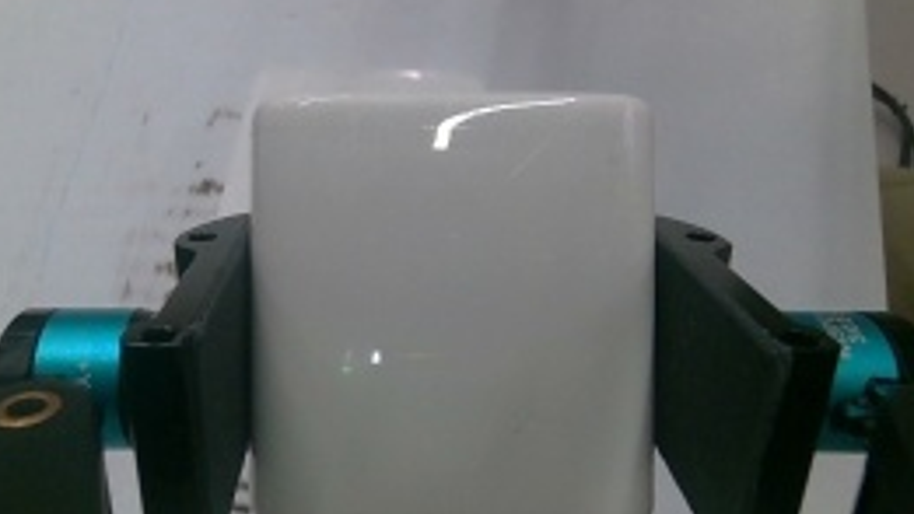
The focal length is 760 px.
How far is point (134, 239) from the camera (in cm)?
29.5
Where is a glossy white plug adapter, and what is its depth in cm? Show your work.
Pixel: (453, 208)
Edge pixels: (253, 312), (649, 312)
Apparent size = 649 - 253 = 396 px
Actual size ~ 4.3 cm
Depth = focal length * actual size / apparent size = 760 * 4.3 / 396 = 8.3 cm
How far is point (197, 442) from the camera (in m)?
0.073
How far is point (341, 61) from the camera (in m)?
0.310
